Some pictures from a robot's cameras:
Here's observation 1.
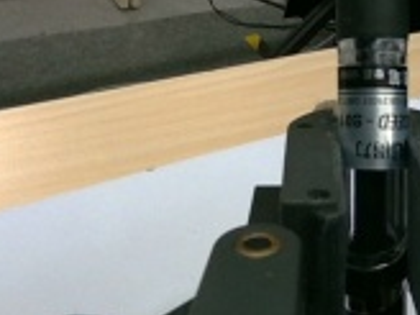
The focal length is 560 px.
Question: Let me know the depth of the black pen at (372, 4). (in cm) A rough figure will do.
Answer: Approximately 9 centimetres.

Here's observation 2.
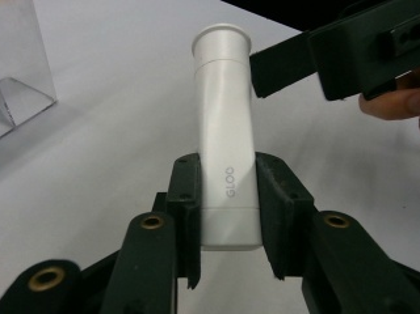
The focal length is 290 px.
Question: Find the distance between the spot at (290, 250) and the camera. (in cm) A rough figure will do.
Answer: Approximately 7 centimetres.

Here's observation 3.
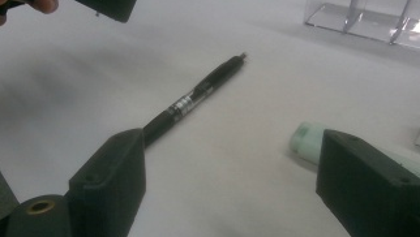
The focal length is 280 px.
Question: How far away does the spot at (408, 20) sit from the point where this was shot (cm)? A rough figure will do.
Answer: Approximately 24 centimetres.

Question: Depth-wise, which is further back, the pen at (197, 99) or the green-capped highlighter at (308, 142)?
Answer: The pen.

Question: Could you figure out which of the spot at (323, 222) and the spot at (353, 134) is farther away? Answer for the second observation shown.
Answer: The spot at (353, 134).

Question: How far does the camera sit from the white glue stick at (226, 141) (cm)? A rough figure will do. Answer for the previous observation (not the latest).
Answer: Approximately 9 centimetres.

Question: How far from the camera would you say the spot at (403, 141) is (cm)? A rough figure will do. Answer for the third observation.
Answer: Approximately 18 centimetres.

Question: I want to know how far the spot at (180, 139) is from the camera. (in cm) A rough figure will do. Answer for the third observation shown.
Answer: Approximately 19 centimetres.

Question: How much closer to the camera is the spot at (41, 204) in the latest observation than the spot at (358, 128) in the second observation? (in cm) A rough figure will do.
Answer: 21 centimetres.

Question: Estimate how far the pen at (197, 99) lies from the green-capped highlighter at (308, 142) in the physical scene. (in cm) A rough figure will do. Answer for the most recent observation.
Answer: Approximately 9 centimetres.

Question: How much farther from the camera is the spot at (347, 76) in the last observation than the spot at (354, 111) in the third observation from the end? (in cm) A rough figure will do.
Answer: 14 centimetres.

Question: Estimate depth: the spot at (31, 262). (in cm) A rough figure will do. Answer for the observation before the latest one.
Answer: Approximately 14 centimetres.

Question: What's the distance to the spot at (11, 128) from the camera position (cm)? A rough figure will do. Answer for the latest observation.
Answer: Approximately 22 centimetres.

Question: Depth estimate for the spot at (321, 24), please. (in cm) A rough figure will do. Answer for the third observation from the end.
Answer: Approximately 142 centimetres.

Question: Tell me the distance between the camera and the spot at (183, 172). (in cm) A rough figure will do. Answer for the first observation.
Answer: Approximately 31 centimetres.

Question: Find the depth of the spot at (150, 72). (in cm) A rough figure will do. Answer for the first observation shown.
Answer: Approximately 155 centimetres.

